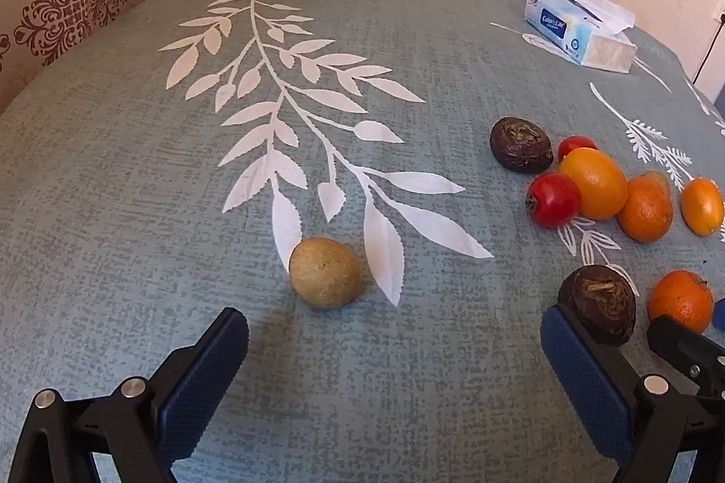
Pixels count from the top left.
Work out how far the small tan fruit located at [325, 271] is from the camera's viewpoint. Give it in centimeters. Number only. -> 12.3
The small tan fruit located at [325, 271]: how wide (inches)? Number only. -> 1.1
